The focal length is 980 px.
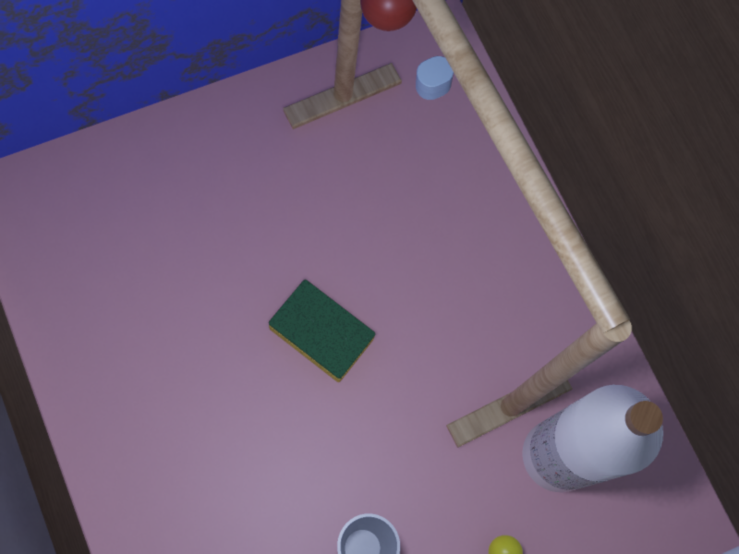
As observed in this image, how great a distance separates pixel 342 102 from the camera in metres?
1.281

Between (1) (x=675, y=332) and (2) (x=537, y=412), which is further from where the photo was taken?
(1) (x=675, y=332)

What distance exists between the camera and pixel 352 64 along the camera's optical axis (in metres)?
1.189

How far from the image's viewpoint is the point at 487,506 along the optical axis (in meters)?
1.158

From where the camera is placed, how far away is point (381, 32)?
4.359ft

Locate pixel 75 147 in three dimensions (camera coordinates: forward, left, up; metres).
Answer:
(1.249, 0.376, 0.166)

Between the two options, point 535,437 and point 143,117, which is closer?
point 535,437

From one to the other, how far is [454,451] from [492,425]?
0.186 feet

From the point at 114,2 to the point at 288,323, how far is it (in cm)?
41.2

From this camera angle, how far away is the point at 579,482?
1.050 metres

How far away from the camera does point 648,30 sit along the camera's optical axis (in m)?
2.320

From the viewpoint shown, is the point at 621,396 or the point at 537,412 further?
the point at 537,412

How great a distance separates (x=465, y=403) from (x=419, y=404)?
56 millimetres

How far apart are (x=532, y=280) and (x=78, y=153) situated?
60.1 centimetres

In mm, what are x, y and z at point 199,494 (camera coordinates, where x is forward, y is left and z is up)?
(1138, 198, -253)

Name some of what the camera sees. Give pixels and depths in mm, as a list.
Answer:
- charger (433, 78): 880 mm
- sponge (321, 331): 1173 mm
- bottle (594, 439): 935 mm

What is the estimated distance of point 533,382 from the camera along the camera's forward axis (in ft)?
3.345

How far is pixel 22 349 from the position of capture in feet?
3.841
